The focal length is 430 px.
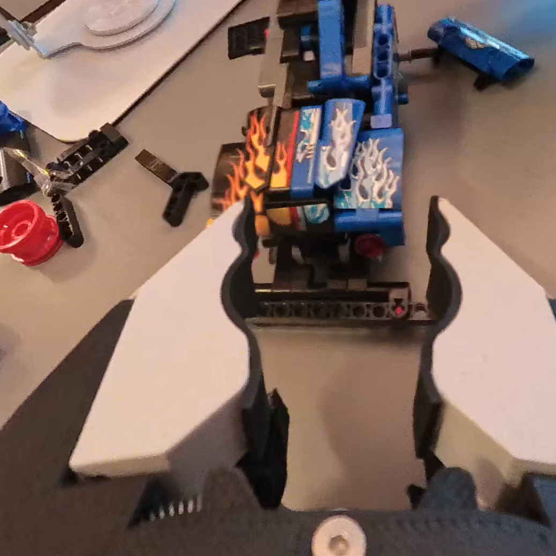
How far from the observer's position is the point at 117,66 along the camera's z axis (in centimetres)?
32.2

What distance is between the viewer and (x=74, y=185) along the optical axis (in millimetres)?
281

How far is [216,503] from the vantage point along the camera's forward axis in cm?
6.1

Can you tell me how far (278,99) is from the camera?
16.4 centimetres

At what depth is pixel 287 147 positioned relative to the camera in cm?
15.1

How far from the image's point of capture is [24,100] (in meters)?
0.337

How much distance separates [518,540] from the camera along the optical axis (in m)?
0.048

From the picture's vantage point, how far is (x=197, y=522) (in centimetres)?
5.6

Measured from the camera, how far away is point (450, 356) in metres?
0.075
